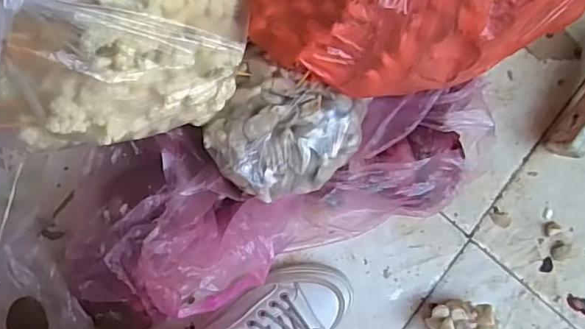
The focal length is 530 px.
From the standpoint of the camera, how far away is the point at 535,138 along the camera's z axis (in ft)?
2.231

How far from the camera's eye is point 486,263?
672 millimetres

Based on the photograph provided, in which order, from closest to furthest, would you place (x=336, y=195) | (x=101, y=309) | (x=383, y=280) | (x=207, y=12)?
(x=207, y=12)
(x=101, y=309)
(x=336, y=195)
(x=383, y=280)

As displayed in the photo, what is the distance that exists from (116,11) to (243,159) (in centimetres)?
16.7

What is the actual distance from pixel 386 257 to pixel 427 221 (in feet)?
0.218

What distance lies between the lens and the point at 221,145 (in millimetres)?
475

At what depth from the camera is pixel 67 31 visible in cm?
36.3

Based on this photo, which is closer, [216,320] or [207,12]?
[207,12]

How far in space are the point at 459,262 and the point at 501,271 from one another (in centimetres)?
5.3

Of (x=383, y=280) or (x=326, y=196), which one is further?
(x=383, y=280)

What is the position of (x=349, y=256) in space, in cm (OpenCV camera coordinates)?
(6.5, 10.9, 64.1)

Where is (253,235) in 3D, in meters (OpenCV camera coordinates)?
(-0.037, 0.065, 0.482)

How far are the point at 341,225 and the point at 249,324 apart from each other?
14.0 centimetres

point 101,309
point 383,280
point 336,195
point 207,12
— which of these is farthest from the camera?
point 383,280

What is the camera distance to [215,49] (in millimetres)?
422

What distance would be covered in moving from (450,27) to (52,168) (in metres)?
0.433

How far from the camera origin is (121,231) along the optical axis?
0.496m

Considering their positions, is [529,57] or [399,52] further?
[529,57]

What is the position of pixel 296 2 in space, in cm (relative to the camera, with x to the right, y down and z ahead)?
(0.1, -14.0, 45.5)

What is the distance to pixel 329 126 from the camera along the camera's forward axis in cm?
48.9

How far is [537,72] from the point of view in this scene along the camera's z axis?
0.683 m

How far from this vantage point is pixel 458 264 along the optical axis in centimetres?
66.7

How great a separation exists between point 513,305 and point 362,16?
0.434m
